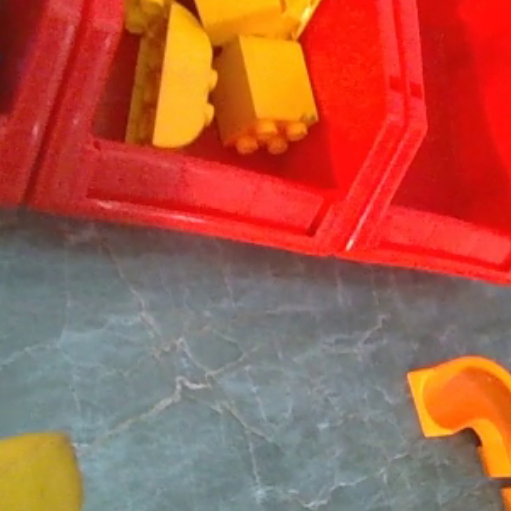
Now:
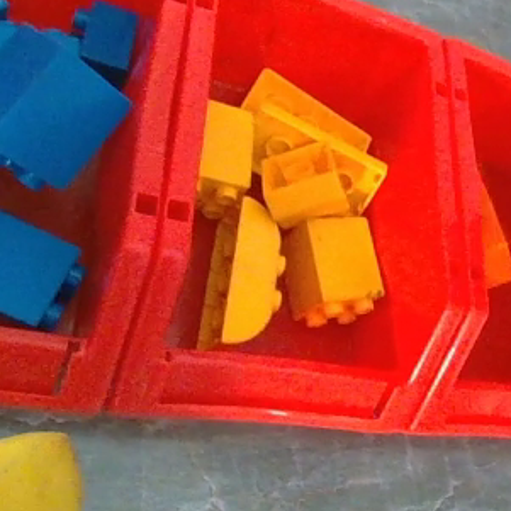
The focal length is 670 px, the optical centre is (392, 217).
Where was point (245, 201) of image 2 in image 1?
[173, 8]
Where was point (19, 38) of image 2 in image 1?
out of view
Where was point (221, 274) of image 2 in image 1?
[148, 86]
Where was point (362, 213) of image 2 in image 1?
[296, 38]
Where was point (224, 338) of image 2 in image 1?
[155, 142]
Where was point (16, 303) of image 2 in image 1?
out of view
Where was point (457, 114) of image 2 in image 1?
out of view
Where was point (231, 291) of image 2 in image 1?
[161, 95]
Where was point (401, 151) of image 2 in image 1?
out of view
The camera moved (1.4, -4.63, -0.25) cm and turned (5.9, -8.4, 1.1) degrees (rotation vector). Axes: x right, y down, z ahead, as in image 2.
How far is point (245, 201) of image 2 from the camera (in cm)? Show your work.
Same point in image 1: (173, 8)
Lens distortion: small
Without the rotation = (173, 8) rotated by (-5.9, 8.4, -1.1) degrees = (279, 91)
Disparity in y = 91 − 201 = -110 px
Pixels from centre = 91 − 217 = -126 px
Depth = (focal length × move down − pixels from centre × move ahead) / disparity = (670 × (-4.63) − (-126) × (-0.25)) / (-110) = (-3102.1 − 31.5) / (-110) = -3133.6 / (-110) = 28.5 cm
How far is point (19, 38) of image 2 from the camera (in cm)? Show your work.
Same point in image 1: out of view, so can't triangulate
Depth ≈ 21.7 cm
